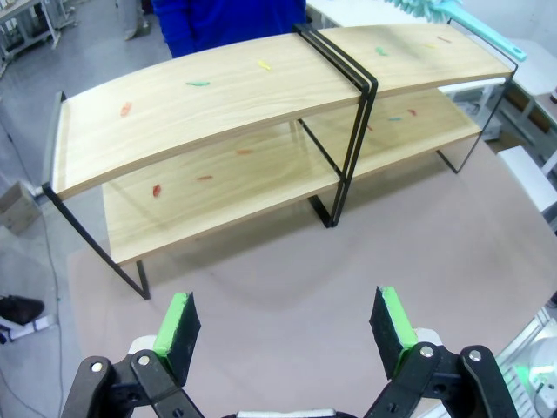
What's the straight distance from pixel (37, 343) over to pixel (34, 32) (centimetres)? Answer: 351.5cm
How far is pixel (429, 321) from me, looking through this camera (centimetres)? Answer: 55.9cm
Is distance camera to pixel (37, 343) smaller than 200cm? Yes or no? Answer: yes
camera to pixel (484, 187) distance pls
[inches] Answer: 28.9in
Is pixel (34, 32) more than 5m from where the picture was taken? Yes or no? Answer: no
